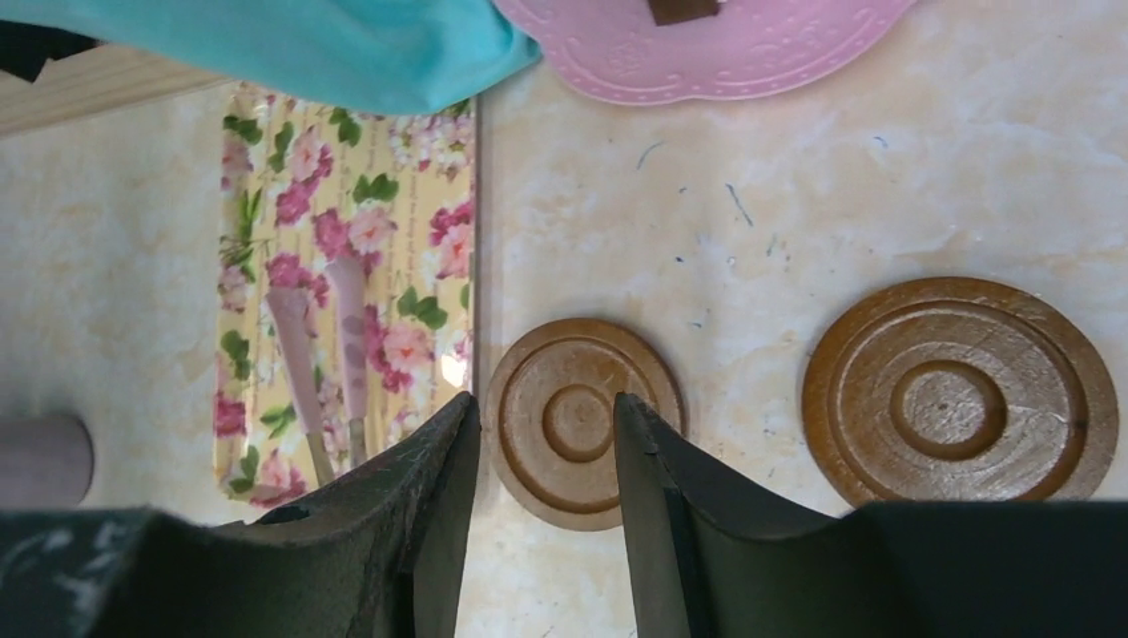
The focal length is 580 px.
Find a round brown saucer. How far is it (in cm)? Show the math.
Pixel: (577, 362)
Edge pixels: (519, 502), (633, 335)
Apparent size = sqrt((633 - 519)^2 + (502 - 335)^2) = 202 px
Real size: about 11.0 cm
Distance = focal length * real size / apparent size = 580 * 11.0 / 202 = 31.6 cm
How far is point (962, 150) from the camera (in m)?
0.243
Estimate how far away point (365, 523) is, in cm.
6.7
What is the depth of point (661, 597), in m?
0.084
